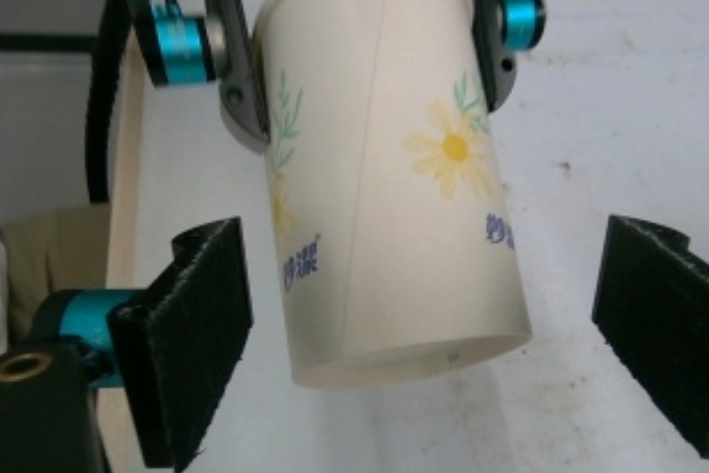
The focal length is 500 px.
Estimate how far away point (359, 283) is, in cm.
9.9
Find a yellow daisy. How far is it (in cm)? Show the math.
Pixel: (453, 159)
Opposite edges: (435, 104), (456, 192)
Apparent size = sqrt((456 - 435)**2 + (192 - 104)**2) = 90 px
True size ~ 2.0 cm
Depth = focal length * true size / apparent size = 500 * 2.0 / 90 = 11.1 cm
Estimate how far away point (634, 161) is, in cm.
33.0
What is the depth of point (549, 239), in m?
0.284
